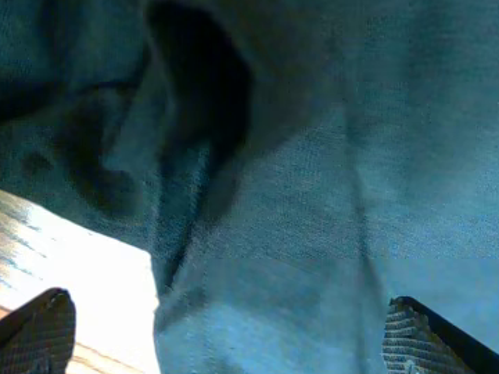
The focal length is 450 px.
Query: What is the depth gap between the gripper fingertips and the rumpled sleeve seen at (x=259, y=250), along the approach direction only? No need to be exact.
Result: roughly 3cm
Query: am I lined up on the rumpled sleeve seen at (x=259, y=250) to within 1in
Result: yep
